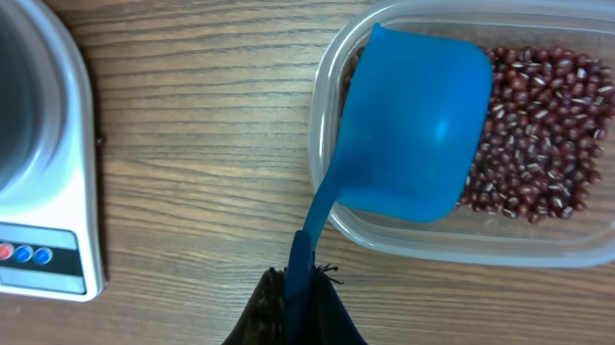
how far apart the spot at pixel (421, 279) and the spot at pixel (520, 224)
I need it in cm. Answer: The distance separating the spot at pixel (421, 279) and the spot at pixel (520, 224) is roughly 7.7cm.
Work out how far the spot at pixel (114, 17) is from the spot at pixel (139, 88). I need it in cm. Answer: The distance separating the spot at pixel (114, 17) and the spot at pixel (139, 88) is roughly 4.7cm.
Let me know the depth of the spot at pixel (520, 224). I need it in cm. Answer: The camera depth at the spot at pixel (520, 224) is 21.5cm.
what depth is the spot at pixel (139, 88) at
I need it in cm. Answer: The photo places the spot at pixel (139, 88) at a depth of 21.2cm.
